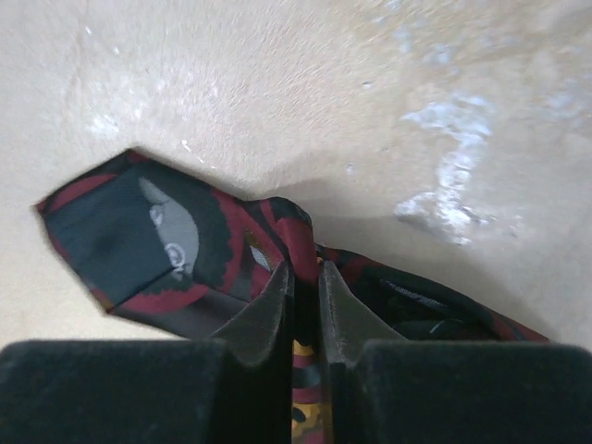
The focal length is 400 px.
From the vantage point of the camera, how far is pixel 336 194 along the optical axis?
163mm

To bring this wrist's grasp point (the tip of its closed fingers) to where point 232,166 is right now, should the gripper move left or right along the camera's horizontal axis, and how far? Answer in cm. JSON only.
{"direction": "left", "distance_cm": 3.0}

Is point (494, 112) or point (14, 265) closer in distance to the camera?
point (494, 112)

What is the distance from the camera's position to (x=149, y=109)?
0.527 ft

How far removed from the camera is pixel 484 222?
15.9cm

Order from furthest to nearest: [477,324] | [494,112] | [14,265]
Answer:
[14,265]
[477,324]
[494,112]

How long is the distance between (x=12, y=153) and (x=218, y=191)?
9.0 centimetres

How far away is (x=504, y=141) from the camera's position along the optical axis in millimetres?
148

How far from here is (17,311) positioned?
203 millimetres

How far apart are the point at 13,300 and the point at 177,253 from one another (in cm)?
9.7

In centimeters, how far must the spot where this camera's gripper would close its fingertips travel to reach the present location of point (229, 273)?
3.7

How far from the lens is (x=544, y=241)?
0.159 metres

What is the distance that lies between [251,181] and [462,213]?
0.087 m

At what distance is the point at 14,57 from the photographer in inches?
6.30

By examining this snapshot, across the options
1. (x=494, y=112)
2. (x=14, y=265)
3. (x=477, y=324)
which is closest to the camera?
(x=494, y=112)

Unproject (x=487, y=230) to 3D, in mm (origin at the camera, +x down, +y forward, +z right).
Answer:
(4, 160, 78)

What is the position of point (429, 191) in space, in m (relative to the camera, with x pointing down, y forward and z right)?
(-0.012, 0.158, 0.053)

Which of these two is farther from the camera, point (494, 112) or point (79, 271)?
point (79, 271)

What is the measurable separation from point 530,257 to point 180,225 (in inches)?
5.74

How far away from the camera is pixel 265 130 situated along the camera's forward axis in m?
0.158

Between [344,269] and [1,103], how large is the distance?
155mm

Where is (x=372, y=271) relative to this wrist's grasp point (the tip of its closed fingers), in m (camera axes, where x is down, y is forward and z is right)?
(0.003, 0.016, 0.027)

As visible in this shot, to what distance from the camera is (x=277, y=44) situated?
147 millimetres

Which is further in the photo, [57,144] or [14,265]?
[14,265]

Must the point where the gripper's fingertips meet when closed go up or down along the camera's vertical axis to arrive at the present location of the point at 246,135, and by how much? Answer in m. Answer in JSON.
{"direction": "up", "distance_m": 0.052}

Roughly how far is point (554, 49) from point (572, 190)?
0.173 ft

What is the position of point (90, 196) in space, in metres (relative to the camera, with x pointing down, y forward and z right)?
(-0.011, 0.172, -0.087)
